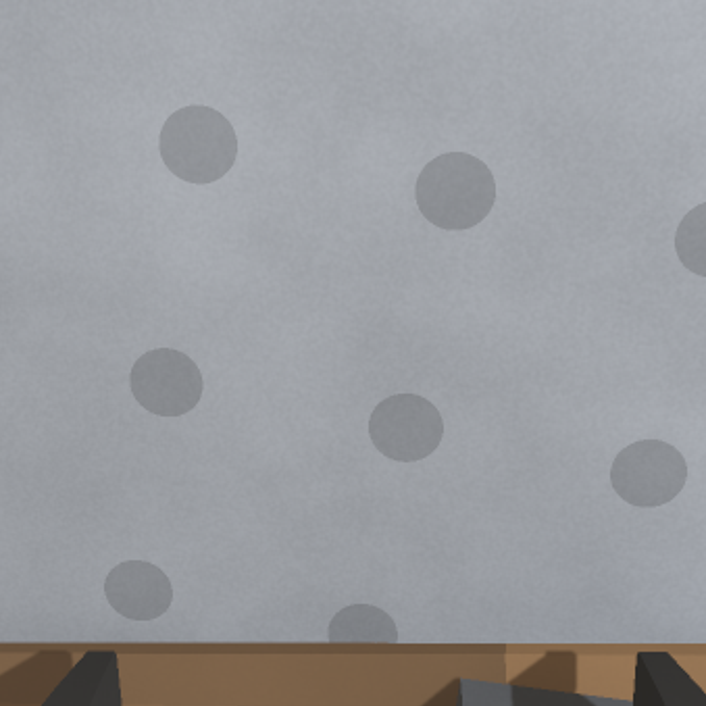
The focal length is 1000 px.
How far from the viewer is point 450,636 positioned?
170mm

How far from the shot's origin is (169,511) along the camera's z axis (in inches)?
6.46

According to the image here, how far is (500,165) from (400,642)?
0.081 metres

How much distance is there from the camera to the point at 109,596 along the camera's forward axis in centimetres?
17.1

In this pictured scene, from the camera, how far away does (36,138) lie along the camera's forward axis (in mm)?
143

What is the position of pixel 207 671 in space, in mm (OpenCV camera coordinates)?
(-24, 53, 171)

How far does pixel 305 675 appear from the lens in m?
0.170

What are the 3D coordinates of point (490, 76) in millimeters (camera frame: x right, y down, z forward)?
(19, -39, 137)

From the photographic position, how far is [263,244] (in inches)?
5.81

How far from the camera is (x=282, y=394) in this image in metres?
0.156

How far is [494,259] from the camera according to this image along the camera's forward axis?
0.481 feet

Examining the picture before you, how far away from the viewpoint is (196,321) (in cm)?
15.2

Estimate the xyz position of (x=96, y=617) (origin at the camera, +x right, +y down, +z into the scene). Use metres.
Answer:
(-0.043, 0.044, 0.172)
